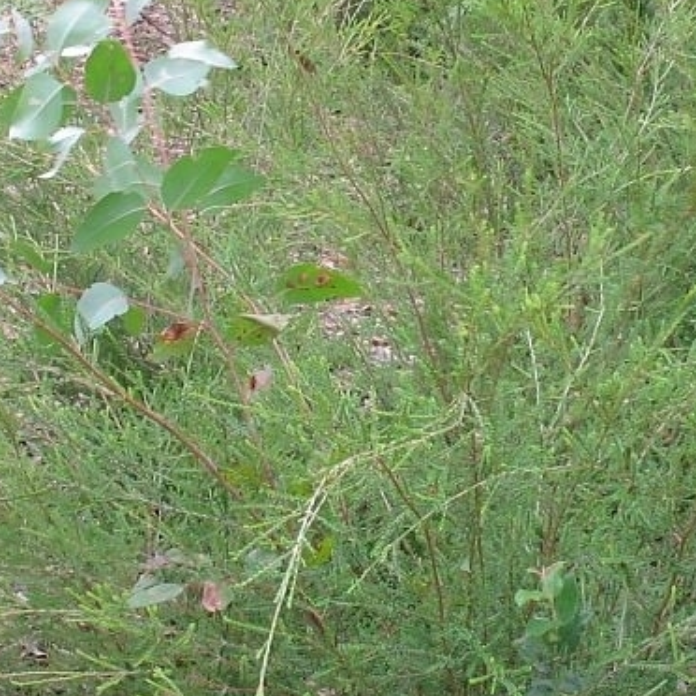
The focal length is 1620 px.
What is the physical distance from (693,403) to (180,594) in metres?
0.74

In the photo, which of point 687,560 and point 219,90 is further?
point 219,90

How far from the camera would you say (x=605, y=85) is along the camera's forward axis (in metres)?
3.13

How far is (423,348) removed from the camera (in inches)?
84.7

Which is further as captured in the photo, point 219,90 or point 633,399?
point 219,90

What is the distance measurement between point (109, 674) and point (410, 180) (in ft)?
3.71

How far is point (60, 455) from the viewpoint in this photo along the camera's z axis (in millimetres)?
2495

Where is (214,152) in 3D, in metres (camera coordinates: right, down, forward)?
(-0.15, -0.21, 1.78)

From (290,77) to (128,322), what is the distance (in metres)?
1.15

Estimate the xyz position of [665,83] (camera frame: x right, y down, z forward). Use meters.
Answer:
(0.60, -0.50, 3.17)

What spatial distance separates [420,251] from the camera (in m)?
2.44

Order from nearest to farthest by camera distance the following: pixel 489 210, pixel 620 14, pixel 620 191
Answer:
pixel 620 191 → pixel 489 210 → pixel 620 14

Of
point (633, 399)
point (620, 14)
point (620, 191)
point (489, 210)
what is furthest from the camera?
point (620, 14)

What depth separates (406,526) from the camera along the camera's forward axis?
6.49 ft

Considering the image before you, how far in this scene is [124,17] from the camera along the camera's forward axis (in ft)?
6.65

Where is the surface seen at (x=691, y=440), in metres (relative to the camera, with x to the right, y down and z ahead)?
(0.41, 0.11, 1.97)

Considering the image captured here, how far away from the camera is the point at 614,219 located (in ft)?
8.56

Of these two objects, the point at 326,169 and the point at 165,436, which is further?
the point at 326,169

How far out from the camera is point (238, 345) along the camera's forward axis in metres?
2.18

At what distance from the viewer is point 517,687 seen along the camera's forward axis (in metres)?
1.87

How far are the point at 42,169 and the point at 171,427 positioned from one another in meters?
1.13

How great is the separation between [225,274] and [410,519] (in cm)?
51

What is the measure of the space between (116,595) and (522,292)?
751 millimetres
